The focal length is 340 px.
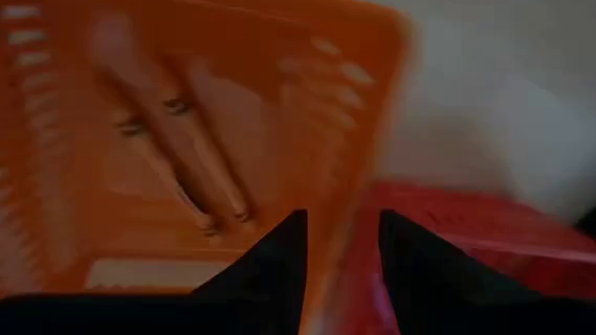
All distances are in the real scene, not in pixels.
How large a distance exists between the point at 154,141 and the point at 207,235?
0.190ft

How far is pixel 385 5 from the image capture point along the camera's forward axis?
12.2 cm

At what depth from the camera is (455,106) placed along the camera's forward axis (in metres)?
0.146

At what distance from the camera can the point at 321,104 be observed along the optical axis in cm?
14.1

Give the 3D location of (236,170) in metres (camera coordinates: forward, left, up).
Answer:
(0.159, 0.028, -0.001)

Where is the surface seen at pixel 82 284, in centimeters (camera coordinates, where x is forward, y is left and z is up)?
(19.4, 11.9, -6.5)

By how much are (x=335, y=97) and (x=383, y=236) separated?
0.062 metres

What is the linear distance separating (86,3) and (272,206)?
11.0 centimetres

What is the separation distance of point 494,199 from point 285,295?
154 mm

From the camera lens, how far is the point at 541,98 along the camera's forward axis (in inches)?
5.73

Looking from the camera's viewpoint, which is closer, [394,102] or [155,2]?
[155,2]

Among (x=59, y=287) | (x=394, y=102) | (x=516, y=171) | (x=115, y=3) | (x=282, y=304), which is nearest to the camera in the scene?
(x=282, y=304)

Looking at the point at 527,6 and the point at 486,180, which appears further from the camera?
the point at 486,180

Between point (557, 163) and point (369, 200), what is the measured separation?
0.328 ft

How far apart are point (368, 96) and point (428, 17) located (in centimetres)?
3.7

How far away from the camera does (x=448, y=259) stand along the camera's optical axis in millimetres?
70

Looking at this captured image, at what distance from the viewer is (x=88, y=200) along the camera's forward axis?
6.45 inches

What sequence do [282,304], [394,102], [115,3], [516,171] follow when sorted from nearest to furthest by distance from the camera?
[282,304]
[115,3]
[394,102]
[516,171]

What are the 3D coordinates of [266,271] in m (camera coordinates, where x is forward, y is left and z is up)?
(0.065, 0.006, -0.020)

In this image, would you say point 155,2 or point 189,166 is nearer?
point 155,2

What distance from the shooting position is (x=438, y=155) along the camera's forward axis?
6.33 inches

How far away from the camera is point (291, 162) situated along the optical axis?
15.7cm

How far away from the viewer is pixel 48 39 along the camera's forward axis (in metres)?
0.123
